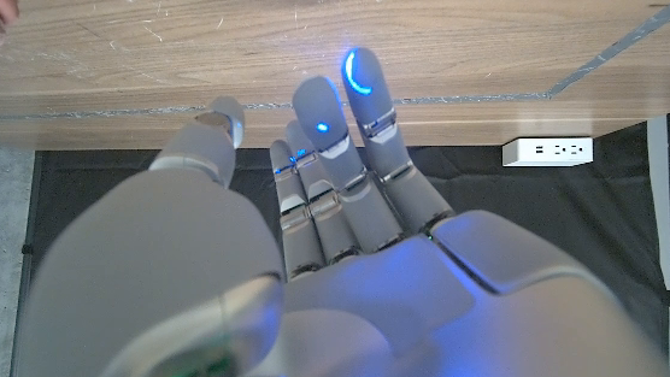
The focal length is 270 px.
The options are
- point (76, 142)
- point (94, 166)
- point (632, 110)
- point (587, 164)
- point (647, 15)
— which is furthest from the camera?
point (94, 166)

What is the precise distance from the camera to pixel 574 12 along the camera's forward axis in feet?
0.685

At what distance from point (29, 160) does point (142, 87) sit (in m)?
0.782

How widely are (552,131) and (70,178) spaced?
119.4cm

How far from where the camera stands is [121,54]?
29.0 cm

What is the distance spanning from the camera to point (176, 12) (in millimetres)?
225

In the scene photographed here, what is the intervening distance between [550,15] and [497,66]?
0.074 meters

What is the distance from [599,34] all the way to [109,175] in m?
1.003

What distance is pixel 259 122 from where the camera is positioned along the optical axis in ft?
1.604

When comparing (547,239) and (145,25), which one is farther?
(547,239)

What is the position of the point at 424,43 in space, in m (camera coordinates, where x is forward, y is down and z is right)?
(0.253, -0.124, 0.084)

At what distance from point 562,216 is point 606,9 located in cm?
49.2

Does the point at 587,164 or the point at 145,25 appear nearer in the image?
the point at 145,25

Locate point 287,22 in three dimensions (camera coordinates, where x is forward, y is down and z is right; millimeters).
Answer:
(232, -129, -40)

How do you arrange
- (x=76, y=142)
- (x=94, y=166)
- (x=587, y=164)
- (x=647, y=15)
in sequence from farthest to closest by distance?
1. (x=94, y=166)
2. (x=76, y=142)
3. (x=587, y=164)
4. (x=647, y=15)

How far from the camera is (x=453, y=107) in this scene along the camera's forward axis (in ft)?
1.303

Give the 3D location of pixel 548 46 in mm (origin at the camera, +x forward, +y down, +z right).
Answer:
(250, -122, 200)

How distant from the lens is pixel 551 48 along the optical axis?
0.833 ft

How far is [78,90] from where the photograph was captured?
1.256ft

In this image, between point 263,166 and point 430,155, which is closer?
point 430,155

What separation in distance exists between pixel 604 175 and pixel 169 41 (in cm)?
78.3

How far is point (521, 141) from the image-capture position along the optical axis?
529 mm

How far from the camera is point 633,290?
0.525 metres
